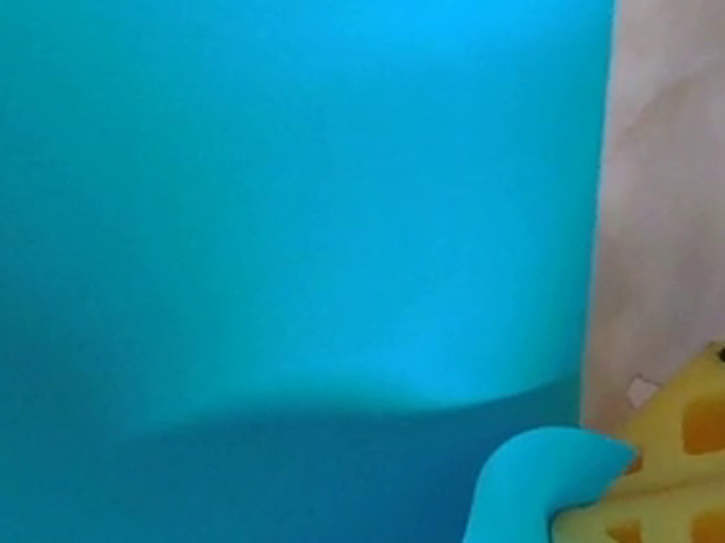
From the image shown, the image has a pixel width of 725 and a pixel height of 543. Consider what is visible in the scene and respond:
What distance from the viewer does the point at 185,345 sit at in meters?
0.104

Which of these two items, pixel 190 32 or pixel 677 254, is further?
pixel 677 254

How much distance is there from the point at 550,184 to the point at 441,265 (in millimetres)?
23

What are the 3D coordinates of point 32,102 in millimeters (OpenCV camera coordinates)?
(-28, -14, 89)

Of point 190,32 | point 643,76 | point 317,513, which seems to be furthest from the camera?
point 643,76

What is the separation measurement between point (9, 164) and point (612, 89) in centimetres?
9.0

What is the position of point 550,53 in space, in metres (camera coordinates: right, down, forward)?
(0.025, -0.029, 0.135)

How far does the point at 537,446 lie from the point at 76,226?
69 millimetres

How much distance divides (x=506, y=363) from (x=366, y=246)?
3.1cm

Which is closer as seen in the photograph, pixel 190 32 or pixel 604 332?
pixel 190 32

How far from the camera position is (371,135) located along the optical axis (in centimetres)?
11.7

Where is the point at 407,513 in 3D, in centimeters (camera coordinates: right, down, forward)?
(0.6, 3.1, 12.9)

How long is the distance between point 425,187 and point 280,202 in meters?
0.022

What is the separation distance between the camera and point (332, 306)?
0.117m

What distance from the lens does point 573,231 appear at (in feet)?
0.476

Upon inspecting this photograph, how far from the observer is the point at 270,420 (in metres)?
0.113

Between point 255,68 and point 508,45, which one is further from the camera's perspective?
point 508,45

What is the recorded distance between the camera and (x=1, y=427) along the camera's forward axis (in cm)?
9.3

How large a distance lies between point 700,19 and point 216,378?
0.337 feet

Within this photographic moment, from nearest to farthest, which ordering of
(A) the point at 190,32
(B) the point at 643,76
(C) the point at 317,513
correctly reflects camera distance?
(A) the point at 190,32 → (C) the point at 317,513 → (B) the point at 643,76

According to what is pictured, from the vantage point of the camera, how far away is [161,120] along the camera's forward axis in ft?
0.323

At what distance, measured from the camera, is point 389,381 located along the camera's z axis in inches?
4.91

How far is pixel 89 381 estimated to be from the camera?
9.8 centimetres
